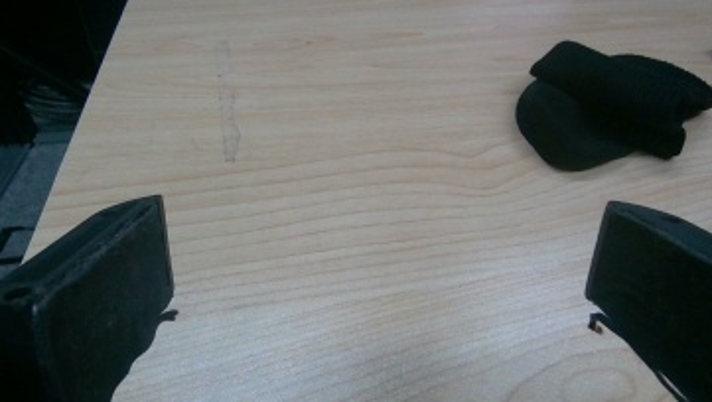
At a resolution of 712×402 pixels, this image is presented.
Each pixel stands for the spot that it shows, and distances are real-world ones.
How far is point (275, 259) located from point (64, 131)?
126.0 cm

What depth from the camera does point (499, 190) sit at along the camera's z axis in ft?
0.67

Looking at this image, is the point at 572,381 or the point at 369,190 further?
the point at 369,190

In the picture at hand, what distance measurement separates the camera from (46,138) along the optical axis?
1.10 metres

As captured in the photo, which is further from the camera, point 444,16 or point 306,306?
point 444,16

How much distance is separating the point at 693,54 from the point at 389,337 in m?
0.36

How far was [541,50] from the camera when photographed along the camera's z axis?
0.33 m

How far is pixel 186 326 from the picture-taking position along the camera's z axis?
0.14 metres

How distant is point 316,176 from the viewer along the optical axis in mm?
202

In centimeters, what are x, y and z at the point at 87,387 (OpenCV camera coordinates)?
(-3.9, 2.7, 6.0)

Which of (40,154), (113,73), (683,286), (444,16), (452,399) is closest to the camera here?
(683,286)

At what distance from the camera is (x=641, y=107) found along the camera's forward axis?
218mm

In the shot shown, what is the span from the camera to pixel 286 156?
21.2cm

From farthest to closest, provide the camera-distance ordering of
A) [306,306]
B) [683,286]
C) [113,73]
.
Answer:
[113,73] > [306,306] > [683,286]

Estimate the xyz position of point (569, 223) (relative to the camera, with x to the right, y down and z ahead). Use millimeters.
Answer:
(93, 10, 190)

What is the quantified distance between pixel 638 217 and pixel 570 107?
174mm

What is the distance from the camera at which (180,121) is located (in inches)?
9.08

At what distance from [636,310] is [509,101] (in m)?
0.21

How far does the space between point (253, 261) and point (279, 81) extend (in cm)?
14.7

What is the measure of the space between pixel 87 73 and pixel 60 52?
77 millimetres

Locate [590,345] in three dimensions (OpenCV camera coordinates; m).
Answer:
(0.078, 0.049, 0.146)

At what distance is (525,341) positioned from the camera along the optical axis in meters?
0.14

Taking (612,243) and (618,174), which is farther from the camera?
(618,174)
